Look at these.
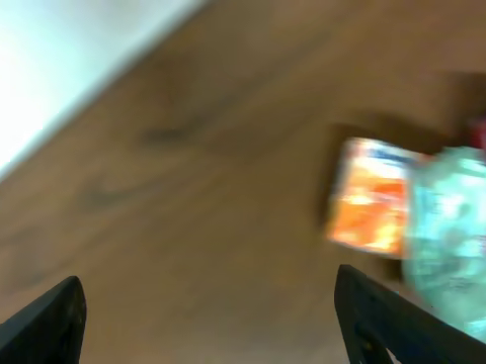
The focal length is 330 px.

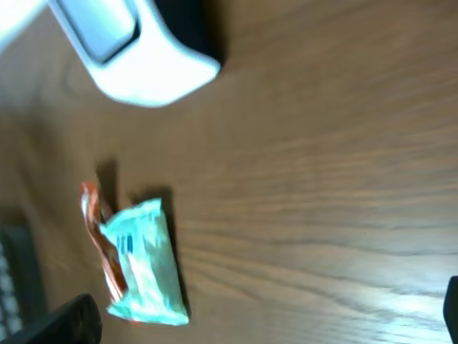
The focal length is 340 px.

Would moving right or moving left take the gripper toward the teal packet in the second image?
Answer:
left
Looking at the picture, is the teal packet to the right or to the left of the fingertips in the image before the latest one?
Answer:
right
